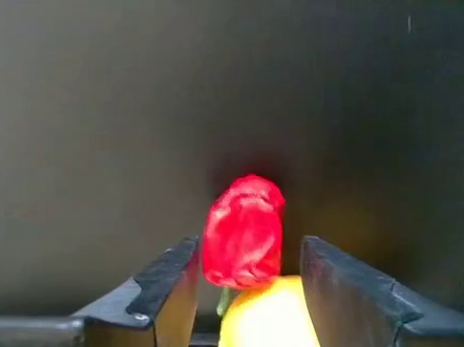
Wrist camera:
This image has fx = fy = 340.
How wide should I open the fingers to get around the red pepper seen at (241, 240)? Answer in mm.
24
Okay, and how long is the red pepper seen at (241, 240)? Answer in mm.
35
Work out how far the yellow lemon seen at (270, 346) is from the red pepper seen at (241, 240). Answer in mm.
34
